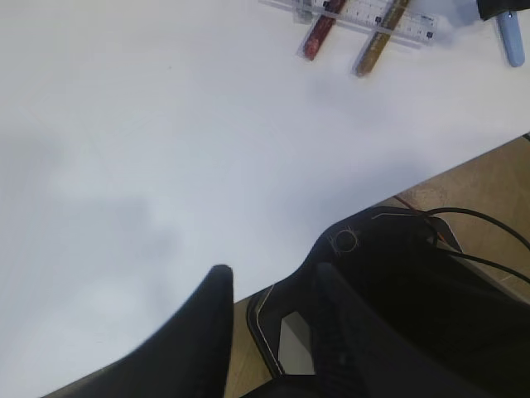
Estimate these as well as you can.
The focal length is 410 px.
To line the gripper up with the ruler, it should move fourteen centimetres to the right and seven centimetres up.
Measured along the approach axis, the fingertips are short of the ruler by thirty-one centimetres.
